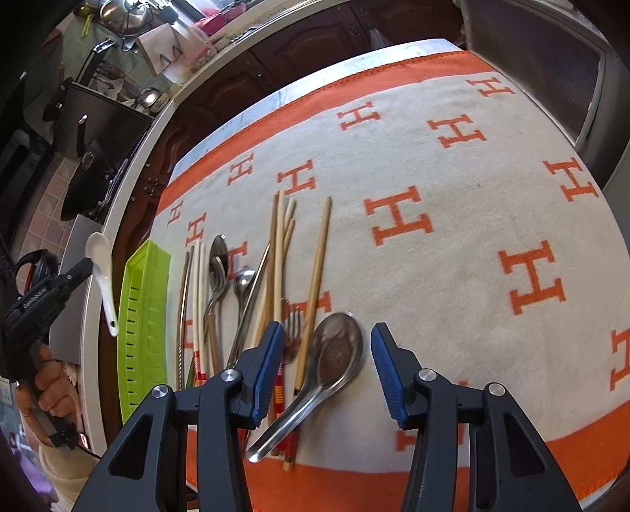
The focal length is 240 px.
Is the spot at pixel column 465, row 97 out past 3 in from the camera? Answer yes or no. yes
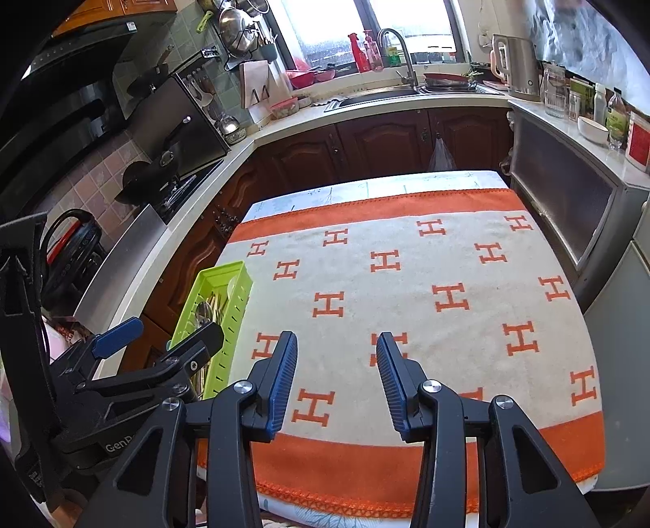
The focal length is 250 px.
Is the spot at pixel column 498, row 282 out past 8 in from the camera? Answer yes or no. yes
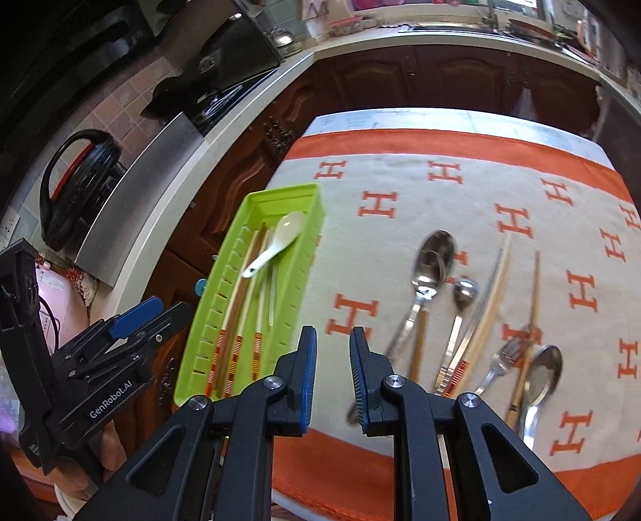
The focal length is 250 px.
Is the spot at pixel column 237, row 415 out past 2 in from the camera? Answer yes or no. yes
